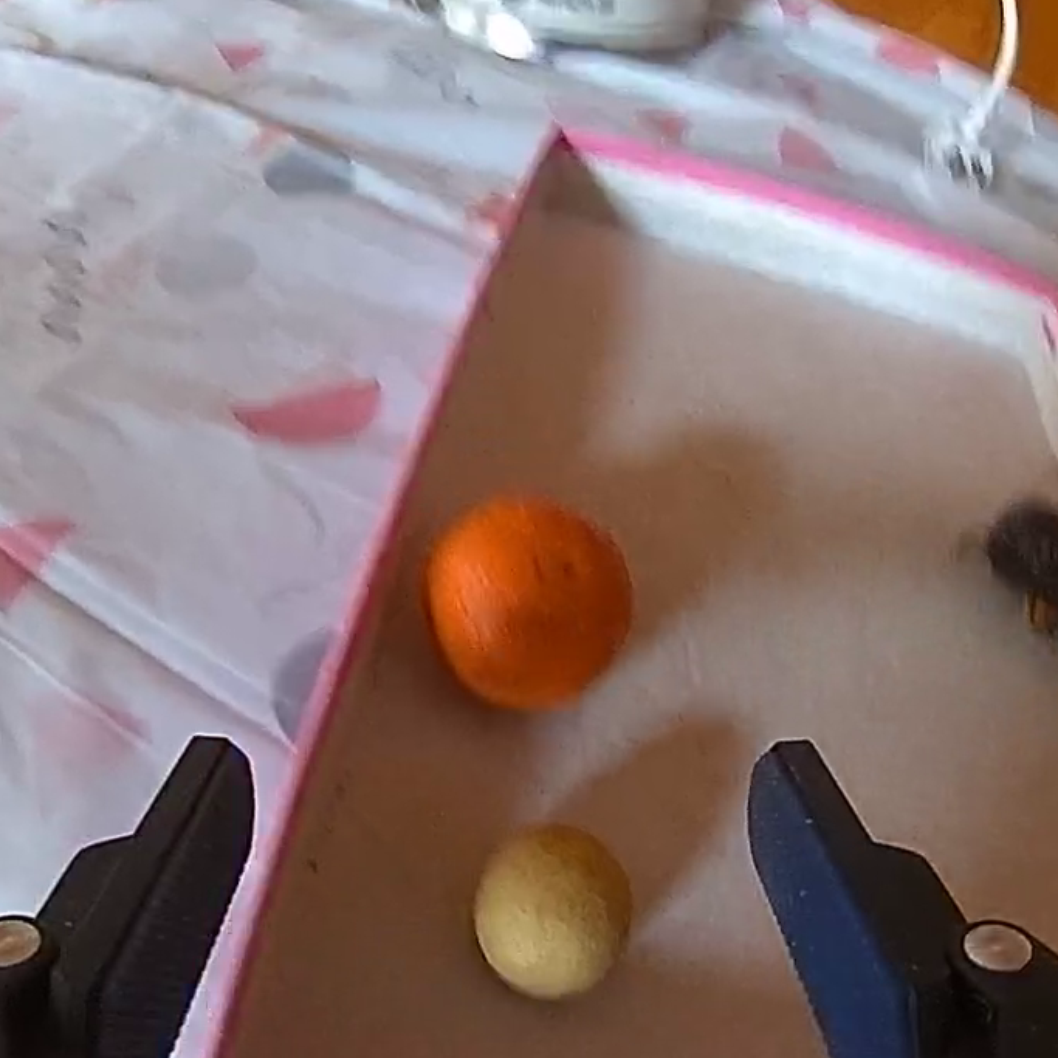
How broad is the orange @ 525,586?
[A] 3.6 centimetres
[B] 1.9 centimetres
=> A
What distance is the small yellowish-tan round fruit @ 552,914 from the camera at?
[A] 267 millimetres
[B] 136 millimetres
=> B
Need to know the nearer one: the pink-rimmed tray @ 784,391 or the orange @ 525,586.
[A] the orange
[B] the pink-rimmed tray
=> A
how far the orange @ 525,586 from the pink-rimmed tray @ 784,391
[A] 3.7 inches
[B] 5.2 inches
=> B
